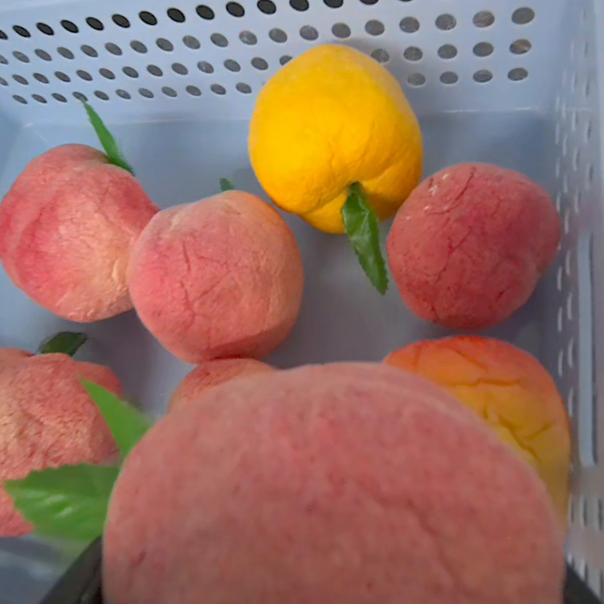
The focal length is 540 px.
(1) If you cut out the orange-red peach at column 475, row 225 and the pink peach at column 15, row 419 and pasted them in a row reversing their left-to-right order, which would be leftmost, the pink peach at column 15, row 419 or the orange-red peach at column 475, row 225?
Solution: the orange-red peach
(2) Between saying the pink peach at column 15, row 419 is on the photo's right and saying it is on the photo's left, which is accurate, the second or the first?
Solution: the second
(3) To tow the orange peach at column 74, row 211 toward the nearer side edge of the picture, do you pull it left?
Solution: yes
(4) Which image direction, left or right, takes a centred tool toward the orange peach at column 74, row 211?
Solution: left
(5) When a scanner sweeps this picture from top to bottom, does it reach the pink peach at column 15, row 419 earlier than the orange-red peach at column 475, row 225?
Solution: no
